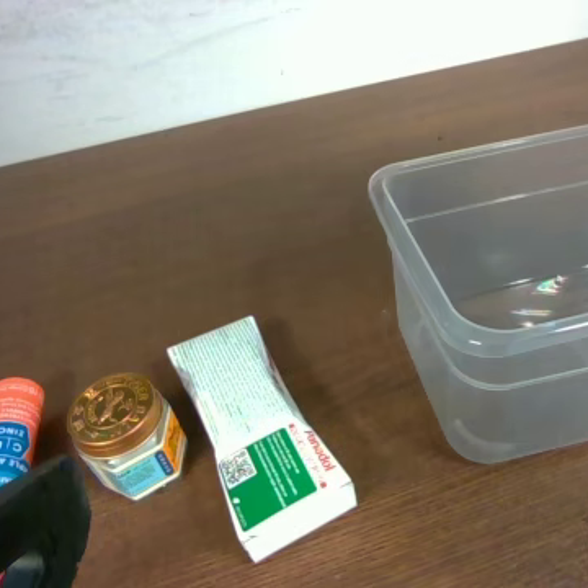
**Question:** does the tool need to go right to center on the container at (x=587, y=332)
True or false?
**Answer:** true

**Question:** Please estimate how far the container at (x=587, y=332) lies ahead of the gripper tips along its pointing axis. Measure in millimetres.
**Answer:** 90 millimetres

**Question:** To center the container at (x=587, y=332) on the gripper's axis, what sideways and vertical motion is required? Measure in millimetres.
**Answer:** right 84 millimetres, down 21 millimetres

